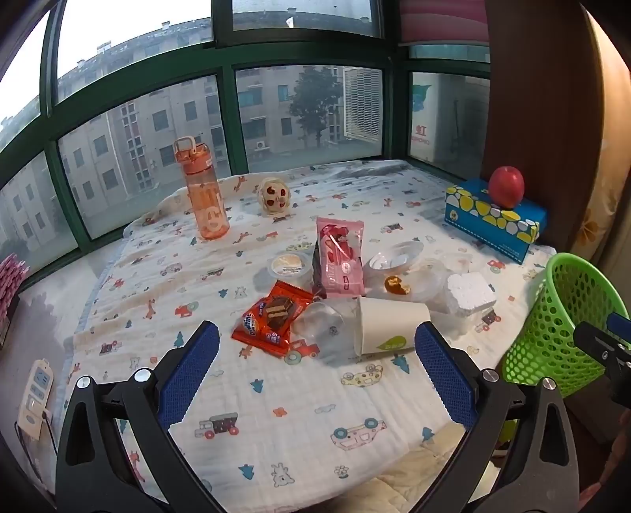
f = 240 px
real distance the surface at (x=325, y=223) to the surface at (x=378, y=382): 0.25m
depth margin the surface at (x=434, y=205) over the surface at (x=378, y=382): 0.34m
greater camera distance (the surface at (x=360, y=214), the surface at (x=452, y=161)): the surface at (x=452, y=161)
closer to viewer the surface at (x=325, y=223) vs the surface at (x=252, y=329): the surface at (x=252, y=329)
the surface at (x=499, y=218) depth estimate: 0.37m
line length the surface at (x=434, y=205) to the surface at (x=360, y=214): 0.21m
